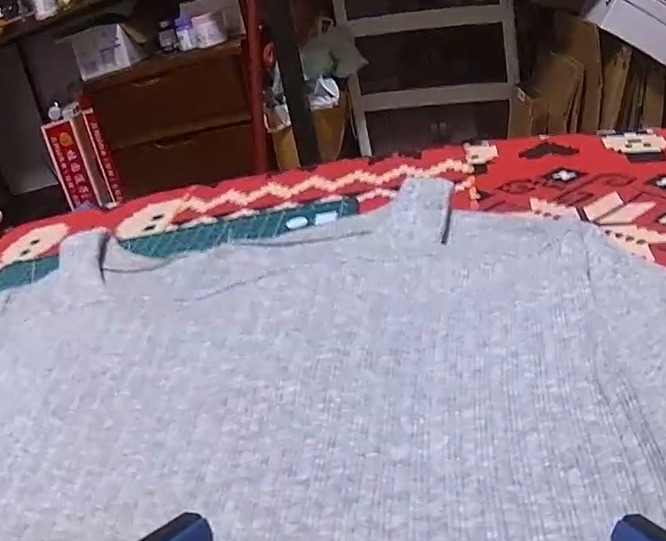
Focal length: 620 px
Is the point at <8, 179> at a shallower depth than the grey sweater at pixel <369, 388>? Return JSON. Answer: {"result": false}
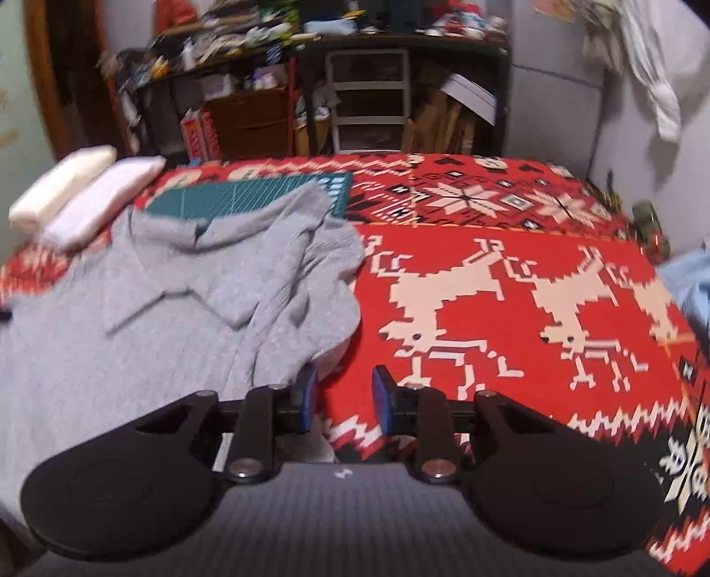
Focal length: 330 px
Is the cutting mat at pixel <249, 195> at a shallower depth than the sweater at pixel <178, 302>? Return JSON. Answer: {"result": false}
